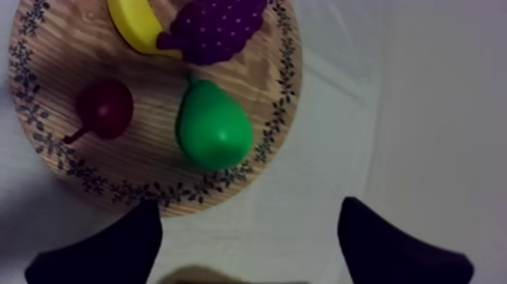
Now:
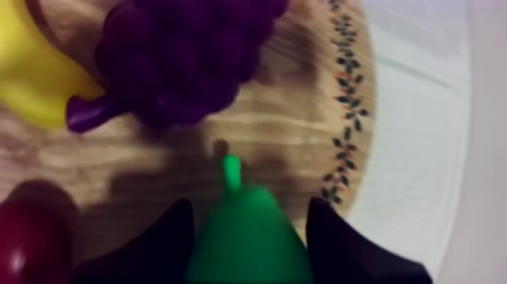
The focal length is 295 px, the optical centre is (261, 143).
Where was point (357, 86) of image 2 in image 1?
[290, 77]
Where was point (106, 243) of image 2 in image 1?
[139, 127]
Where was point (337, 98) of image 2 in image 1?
[278, 81]
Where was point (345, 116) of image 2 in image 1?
[281, 92]
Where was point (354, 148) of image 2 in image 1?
[284, 111]
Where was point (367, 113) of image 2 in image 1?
[294, 94]
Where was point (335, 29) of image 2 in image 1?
[283, 44]
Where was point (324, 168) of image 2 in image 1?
[266, 118]
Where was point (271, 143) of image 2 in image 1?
[239, 95]
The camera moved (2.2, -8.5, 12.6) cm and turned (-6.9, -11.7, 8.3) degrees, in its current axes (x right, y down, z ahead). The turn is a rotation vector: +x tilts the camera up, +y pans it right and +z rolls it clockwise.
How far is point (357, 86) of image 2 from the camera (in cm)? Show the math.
Same point in image 1: (290, 77)
Lens distortion: small
With the camera's turn undone = (290, 77) rotated by (6.9, 11.7, -8.3) degrees = (342, 27)
Shift in y = 27 − 86 = -59 px
Pixels from centre = 27 − 143 = -116 px
Depth = (focal length × move down − pixels from centre × move ahead) / shift = (295 × (-8.5) − (-116) × 12.6) / (-59) = (-2507.5 − (-1461.6)) / (-59) = -1045.9 / (-59) = 17.7 cm
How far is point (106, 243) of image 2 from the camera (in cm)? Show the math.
Same point in image 1: (139, 127)
Lens distortion: too large to triangulate
Estimated depth ≈ 13.3 cm
